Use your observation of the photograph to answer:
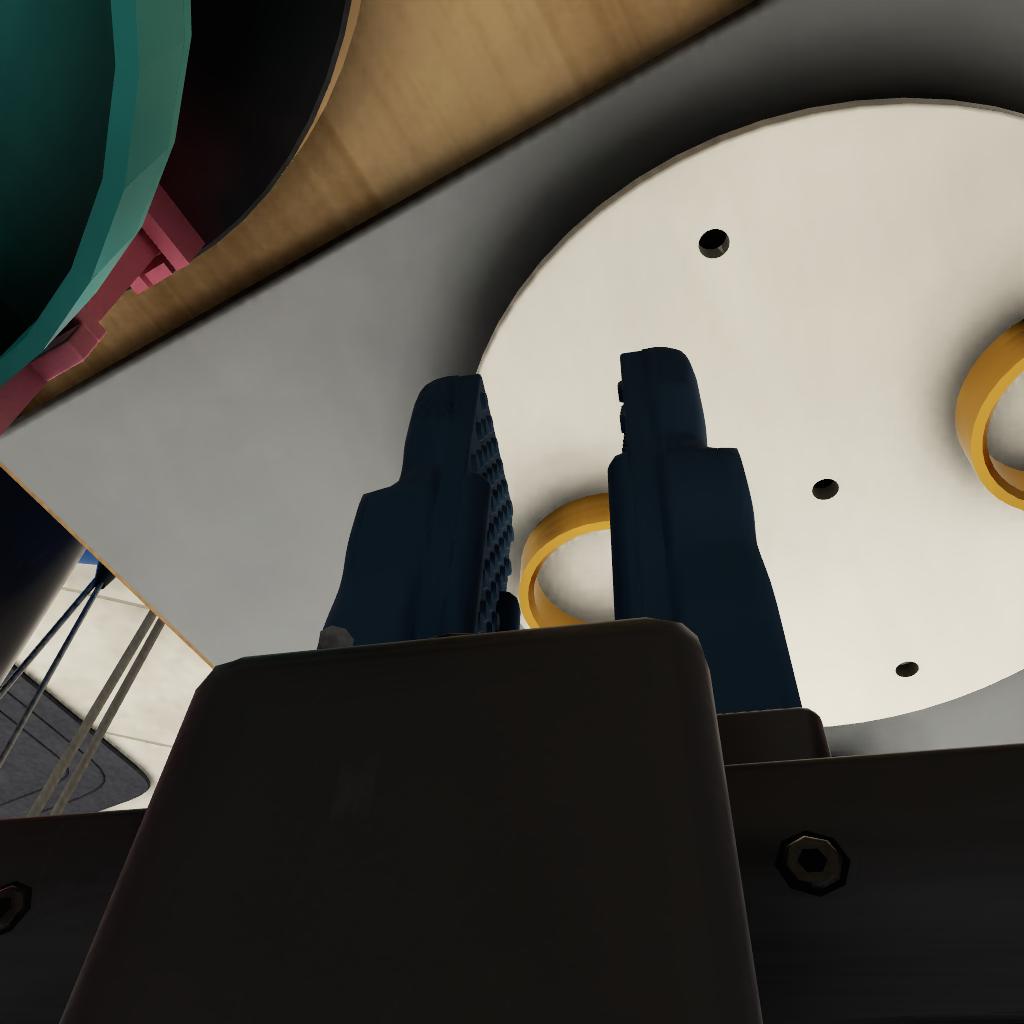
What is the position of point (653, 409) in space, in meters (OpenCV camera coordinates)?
(0.019, -0.014, 0.132)

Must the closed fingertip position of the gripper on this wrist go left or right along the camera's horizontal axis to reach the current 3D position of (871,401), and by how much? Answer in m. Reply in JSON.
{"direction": "right", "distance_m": 0.078}

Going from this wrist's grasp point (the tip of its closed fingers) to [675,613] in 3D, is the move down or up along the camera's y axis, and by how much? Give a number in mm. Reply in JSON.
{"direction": "down", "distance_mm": 23}

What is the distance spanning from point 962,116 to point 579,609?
15.5cm

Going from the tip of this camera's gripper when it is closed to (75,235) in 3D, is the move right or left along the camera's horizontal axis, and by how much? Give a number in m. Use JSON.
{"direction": "left", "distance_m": 0.081}

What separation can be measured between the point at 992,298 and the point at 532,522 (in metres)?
0.123

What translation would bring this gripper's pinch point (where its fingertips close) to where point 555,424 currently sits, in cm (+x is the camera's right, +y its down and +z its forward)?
(0.3, -0.9, 8.4)

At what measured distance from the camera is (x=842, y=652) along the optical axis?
11.21 inches

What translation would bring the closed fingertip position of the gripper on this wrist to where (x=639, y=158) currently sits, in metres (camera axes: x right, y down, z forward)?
(0.021, -0.068, 0.061)

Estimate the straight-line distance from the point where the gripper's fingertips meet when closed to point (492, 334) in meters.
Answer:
0.081

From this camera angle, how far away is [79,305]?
0.156 metres

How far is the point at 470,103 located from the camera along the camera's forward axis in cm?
22.1

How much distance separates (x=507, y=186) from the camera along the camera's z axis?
0.737ft

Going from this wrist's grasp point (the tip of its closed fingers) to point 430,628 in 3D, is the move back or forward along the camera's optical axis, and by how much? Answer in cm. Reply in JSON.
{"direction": "back", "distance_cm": 5.2}

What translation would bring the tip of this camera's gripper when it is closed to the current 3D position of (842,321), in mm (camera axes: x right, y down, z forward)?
(67, -31, 63)

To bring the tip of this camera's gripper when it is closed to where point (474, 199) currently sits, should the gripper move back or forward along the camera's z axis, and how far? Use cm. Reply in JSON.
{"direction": "forward", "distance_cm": 6.9}

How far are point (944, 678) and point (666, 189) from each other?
0.574ft

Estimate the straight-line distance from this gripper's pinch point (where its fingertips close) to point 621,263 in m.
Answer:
0.073

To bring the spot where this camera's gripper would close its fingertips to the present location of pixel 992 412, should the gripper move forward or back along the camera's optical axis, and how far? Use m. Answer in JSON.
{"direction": "forward", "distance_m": 0.063}

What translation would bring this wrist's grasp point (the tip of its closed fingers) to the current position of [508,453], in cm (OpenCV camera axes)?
(-0.9, -0.3, 9.0)
